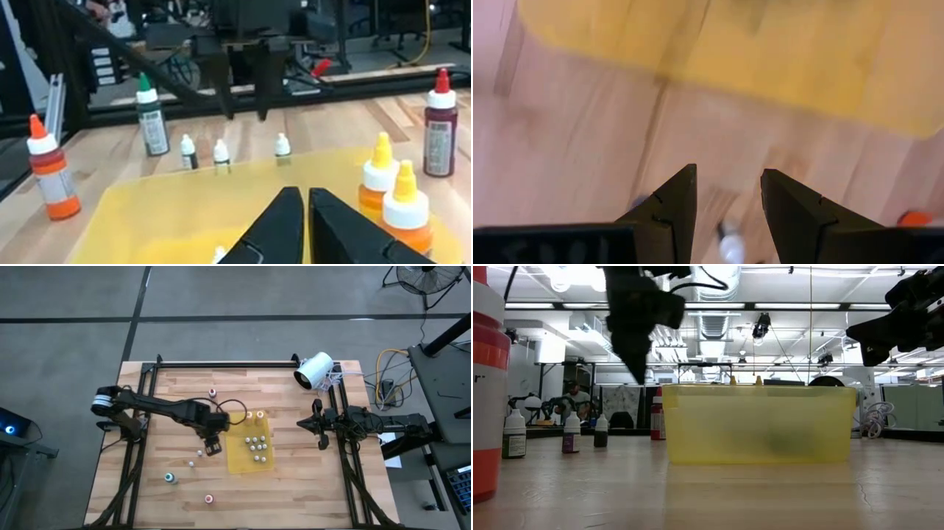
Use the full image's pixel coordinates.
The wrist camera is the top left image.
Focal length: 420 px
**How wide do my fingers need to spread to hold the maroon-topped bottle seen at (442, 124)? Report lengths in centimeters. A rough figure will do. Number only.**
3

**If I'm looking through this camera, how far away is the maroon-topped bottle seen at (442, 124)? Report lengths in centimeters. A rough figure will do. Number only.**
45

